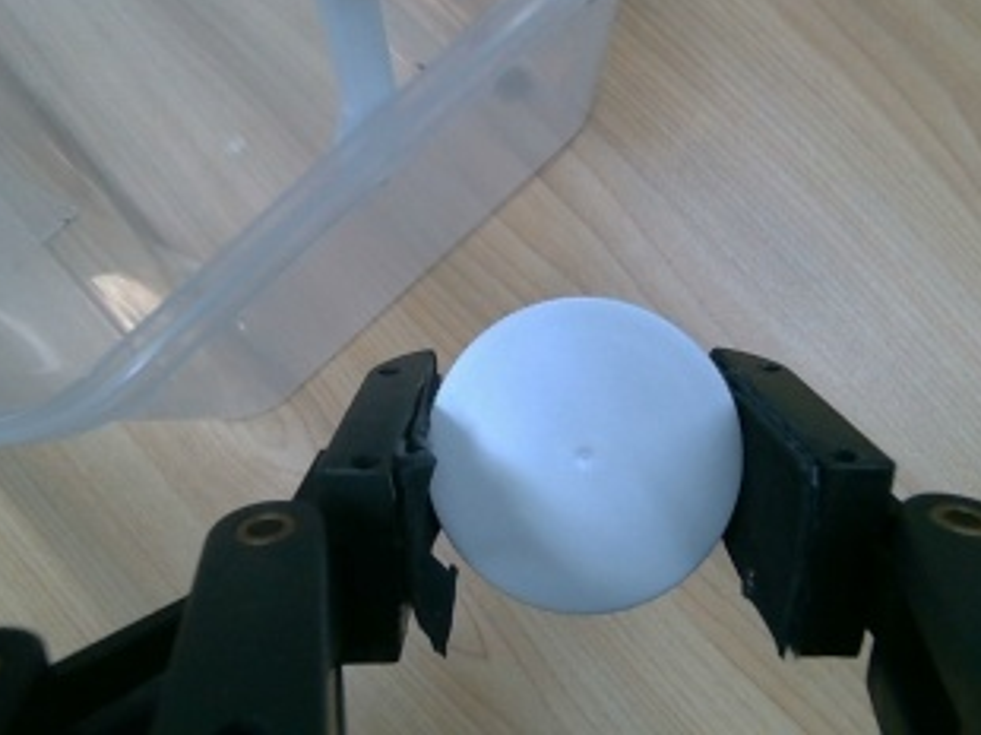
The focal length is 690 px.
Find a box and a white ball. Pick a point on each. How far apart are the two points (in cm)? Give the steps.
Box: at (134, 239), depth ≈ 22.1 cm
White ball: at (587, 438), depth ≈ 8.3 cm
Difference in the image plane ≈ 14.1 cm
Depth difference = 22.1 - 8.3 = 13.8 cm
Distance = √(difference in the image plane² + depth difference²) = √(14.1² + 13.8²) = 19.7 cm
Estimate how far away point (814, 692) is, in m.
0.203
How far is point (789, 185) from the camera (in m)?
0.224
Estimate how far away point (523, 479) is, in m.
0.083
